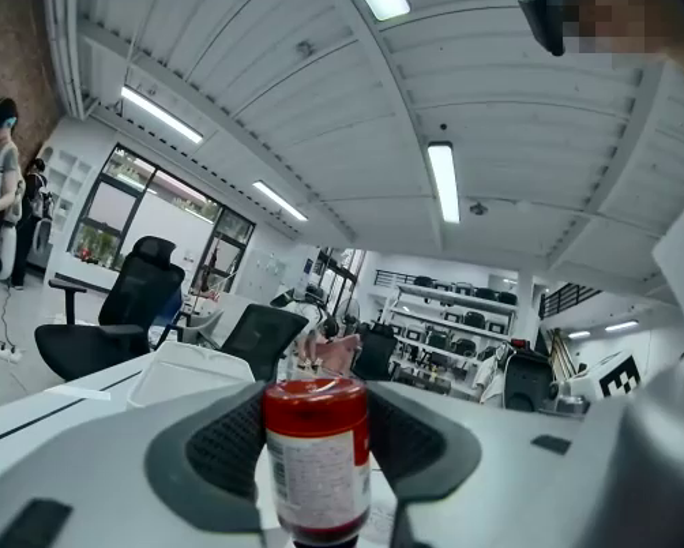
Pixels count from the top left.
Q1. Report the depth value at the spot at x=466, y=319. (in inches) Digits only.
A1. 115.9

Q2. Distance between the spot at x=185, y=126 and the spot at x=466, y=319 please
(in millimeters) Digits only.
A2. 4632

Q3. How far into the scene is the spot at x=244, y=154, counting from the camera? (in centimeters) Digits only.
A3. 273.4

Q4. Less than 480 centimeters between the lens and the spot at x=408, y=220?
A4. yes

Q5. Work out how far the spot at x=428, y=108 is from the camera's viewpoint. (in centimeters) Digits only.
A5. 148.0

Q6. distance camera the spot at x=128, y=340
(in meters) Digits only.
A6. 0.586

